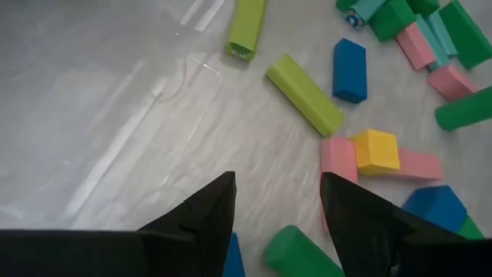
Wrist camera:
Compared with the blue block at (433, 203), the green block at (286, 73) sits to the left in the photo.
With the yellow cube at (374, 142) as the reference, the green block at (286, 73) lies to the left in the picture.
